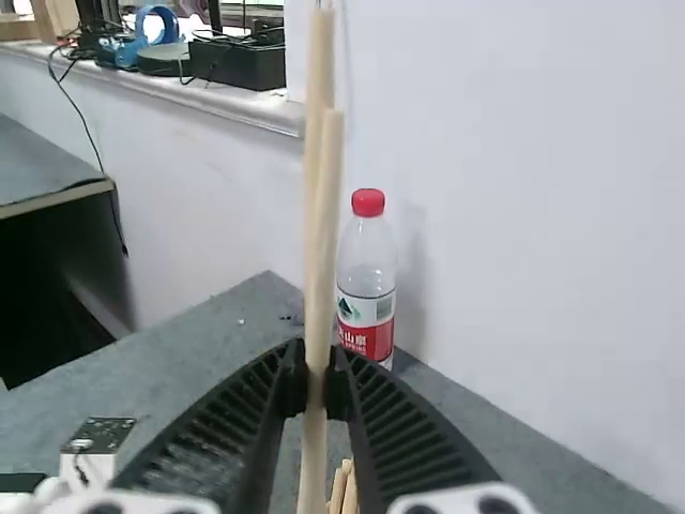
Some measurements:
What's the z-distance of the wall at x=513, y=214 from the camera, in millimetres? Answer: 420
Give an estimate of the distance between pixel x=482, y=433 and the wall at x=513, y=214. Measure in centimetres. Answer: 21.2
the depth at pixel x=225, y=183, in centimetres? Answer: 72.2
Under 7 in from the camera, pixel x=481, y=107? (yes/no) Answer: no
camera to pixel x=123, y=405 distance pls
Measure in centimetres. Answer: 51.6
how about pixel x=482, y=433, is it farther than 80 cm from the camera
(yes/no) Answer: no
